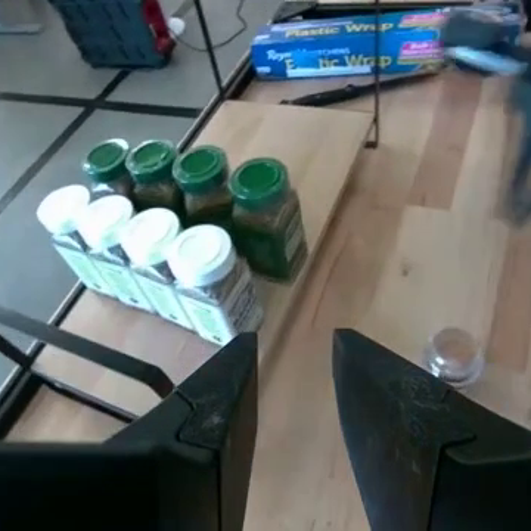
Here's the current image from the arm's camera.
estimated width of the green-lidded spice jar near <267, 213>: 5.6 centimeters
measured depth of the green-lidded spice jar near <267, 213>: 35.7 centimeters
